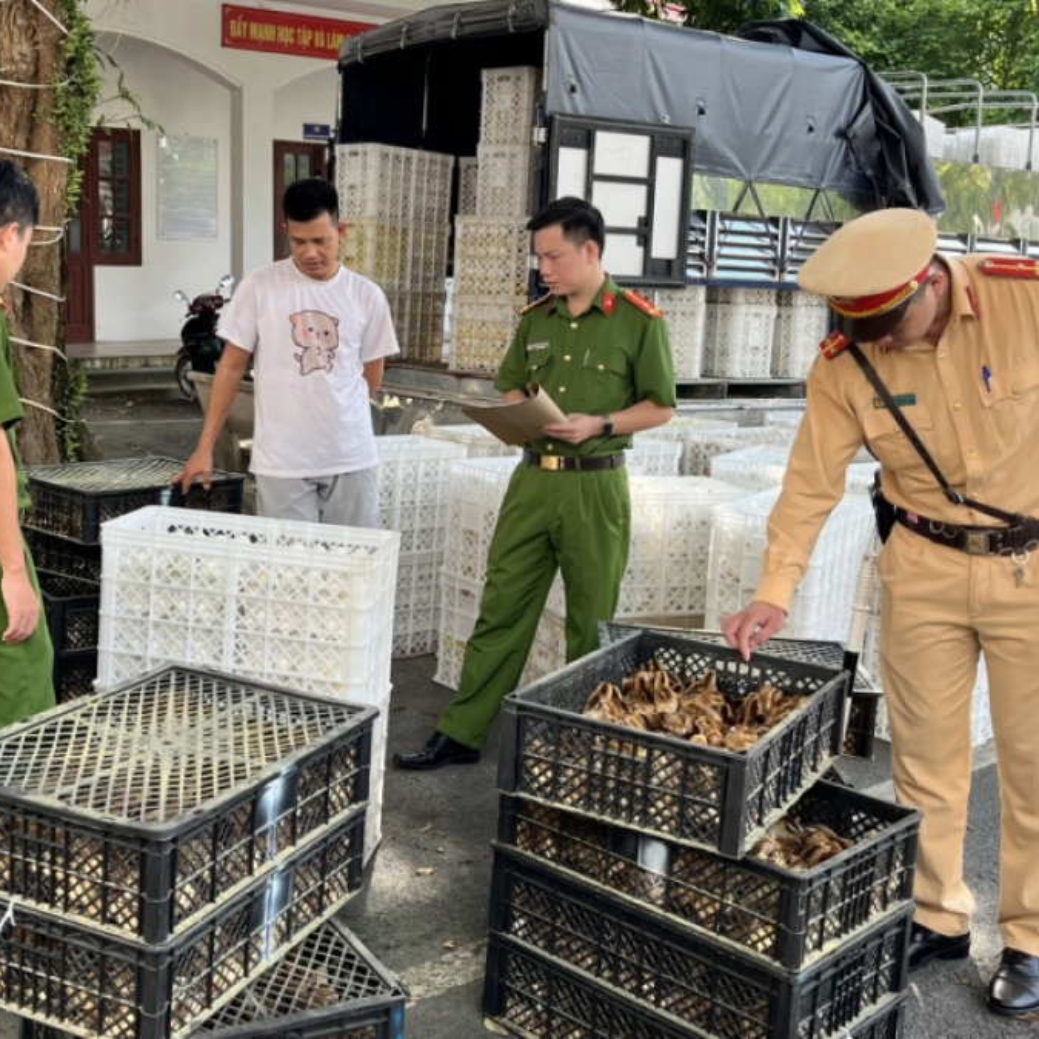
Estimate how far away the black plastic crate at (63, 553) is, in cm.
506.6
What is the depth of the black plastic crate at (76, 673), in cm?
503.5
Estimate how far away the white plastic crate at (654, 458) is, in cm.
646.9
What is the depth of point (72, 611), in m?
4.992
